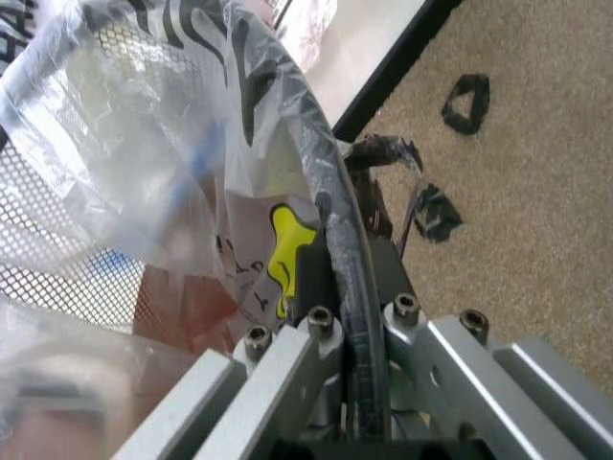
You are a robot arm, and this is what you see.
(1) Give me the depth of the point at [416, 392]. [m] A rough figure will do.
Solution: 0.09 m
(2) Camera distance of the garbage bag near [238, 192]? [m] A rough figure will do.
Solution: 0.16 m
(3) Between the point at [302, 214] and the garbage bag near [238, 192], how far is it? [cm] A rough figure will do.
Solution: 4 cm
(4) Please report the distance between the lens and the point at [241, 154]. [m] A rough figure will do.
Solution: 0.15 m
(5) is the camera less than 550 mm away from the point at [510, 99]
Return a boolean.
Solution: True
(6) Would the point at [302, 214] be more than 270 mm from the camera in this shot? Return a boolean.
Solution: False
